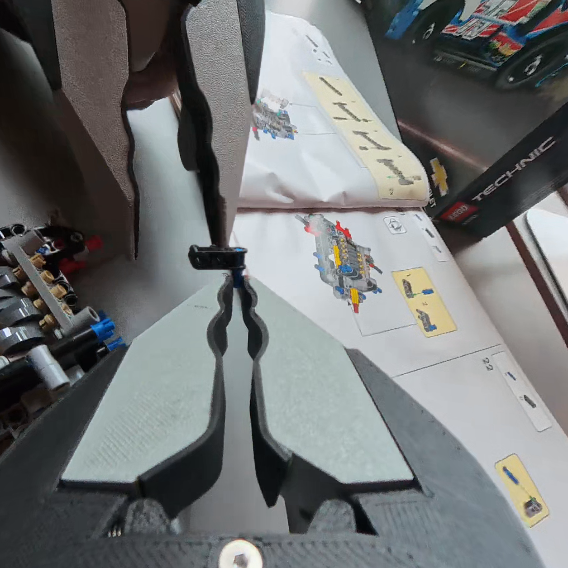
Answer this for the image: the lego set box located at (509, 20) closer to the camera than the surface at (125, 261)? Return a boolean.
false

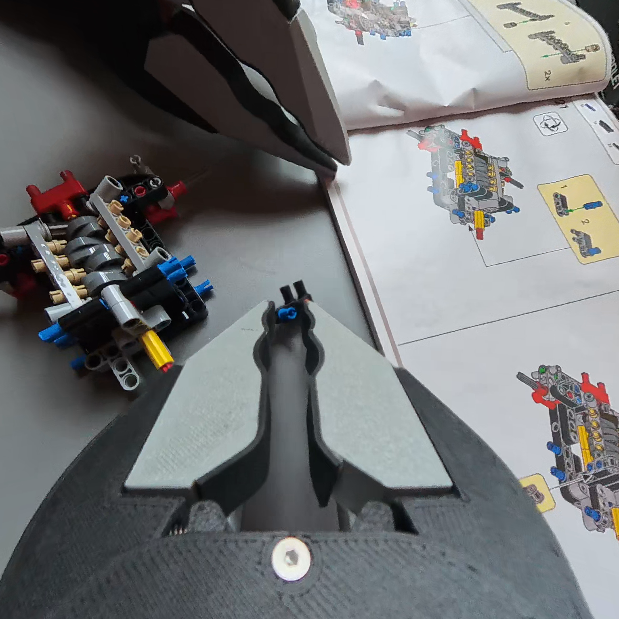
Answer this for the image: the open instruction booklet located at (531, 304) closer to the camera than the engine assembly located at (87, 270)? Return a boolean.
false

